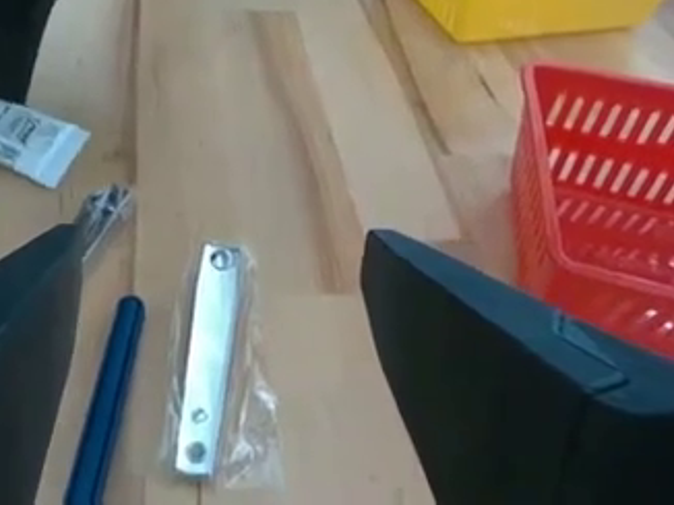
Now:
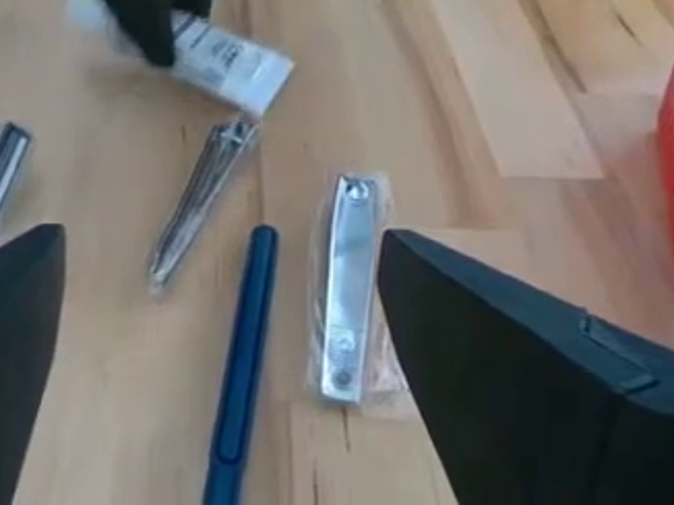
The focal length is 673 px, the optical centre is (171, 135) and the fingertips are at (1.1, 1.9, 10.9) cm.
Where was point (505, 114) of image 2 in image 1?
[373, 178]
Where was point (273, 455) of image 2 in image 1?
out of view
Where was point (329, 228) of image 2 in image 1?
[193, 298]
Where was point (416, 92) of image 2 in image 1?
[290, 157]
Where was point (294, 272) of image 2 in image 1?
[155, 343]
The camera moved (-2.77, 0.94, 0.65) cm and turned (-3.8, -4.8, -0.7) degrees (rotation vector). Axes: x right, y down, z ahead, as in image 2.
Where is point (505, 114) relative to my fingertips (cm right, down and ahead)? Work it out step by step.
In image 1: (373, 178)
Lens distortion: small
Without the rotation = (373, 178) rotated by (3.8, 4.8, 0.7) degrees = (435, 137)
Disparity in x = 435 - 505 = -70 px
Pixels from centre = 435 - 171 = 264 px
Depth = (focal length * move right - pixels from centre * move ahead) / disparity = (673 * (-2.77) - 264 * 0.65) / (-70) = (-1864.21 - 171.6) / (-70) = -2035.81 / (-70) = 29.1 cm
Right of the camera = (x - centre x) * depth / focal length = (505 - 171) * 29.1 / 673 = 14.4 cm
Down from the camera = (y - centre y) * depth / focal length = (114 - 135) * 29.1 / 673 = -0.9 cm
Offset = (right, down, depth) - fingertips = (14.4, -0.9, 29.1) - (1.1, 1.9, 10.9) = (13.3, -2.8, 18.2) cm
Between the fingers? no
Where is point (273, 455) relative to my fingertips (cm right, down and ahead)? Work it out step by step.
In image 1: out of view, so can't triangulate
Depth: about 18.8 cm
Right of the camera = (x - centre x) * depth / focal length = (273 - 171) * 18.8 / 673 = 2.8 cm
Down from the camera = (y - centre y) * depth / focal length = (455 - 135) * 18.8 / 673 = 8.9 cm
Offset = (right, down, depth) - fingertips = (2.8, 8.9, 18.8) - (1.1, 1.9, 10.9) = (1.7, 7.0, 7.9) cm
Between the fingers? no
